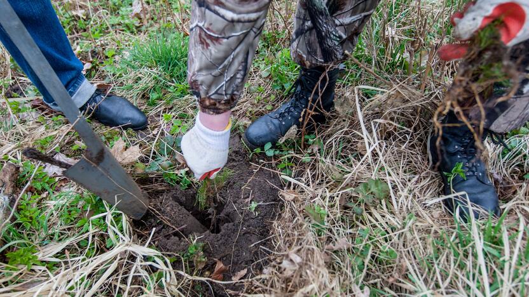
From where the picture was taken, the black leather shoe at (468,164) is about 826 mm away.
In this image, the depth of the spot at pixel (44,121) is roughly 1063 mm.
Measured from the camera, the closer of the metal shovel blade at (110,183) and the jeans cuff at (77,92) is the metal shovel blade.
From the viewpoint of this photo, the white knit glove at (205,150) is 726 mm away.
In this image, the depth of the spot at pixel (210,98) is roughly 664 mm.
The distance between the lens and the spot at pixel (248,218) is 823 mm.
